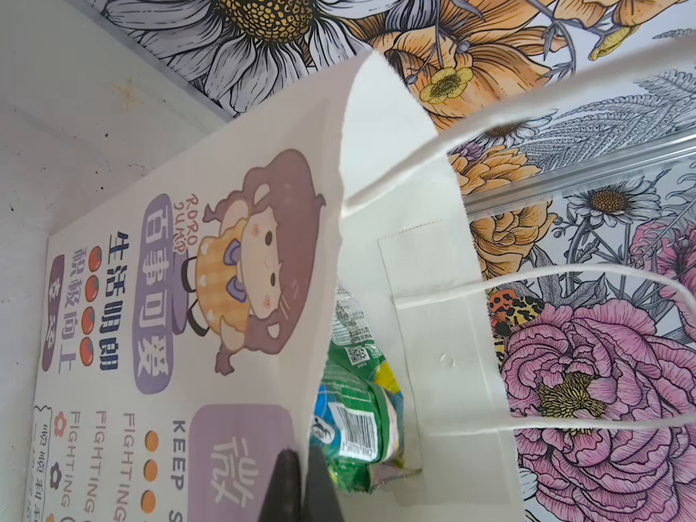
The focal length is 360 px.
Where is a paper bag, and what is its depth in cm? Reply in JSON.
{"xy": [192, 276], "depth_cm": 14.4}
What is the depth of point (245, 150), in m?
0.14
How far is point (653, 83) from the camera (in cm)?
48.4
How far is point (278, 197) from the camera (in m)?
0.12
